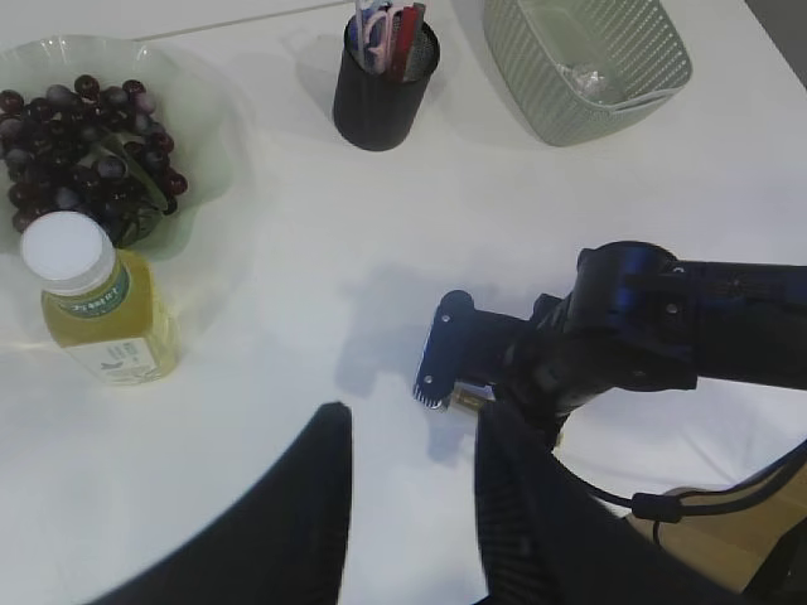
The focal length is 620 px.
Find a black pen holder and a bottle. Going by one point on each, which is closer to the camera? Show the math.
Black pen holder: at (373, 106), depth ~ 54.7 cm
Bottle: at (107, 318), depth ~ 36.1 cm
Comparison: 36.1 < 54.7
Closer to the camera: bottle
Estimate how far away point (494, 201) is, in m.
0.617
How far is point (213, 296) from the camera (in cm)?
52.5
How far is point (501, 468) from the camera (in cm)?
9.5
